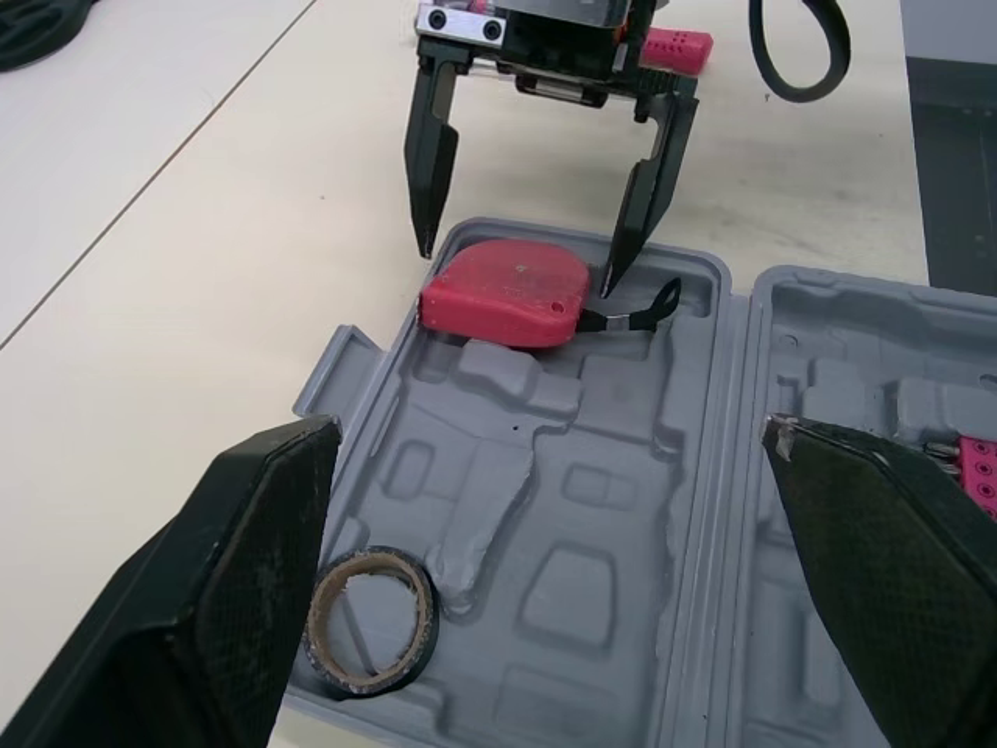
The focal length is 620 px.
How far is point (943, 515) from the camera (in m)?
0.065
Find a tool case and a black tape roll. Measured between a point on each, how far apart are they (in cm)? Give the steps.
Tool case: at (580, 490), depth: about 21.4 cm
Black tape roll: at (379, 560), depth: about 19.4 cm
Difference in the image plane: about 6.9 cm
Depth difference = 21.4 - 19.4 = 2.0 cm
Total distance = sqrt(difference in the image plane^2 + depth difference^2) = sqrt(6.9^2 + 2.0^2) = 7.2 cm
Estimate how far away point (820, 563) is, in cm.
8.5
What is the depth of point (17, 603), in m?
0.213
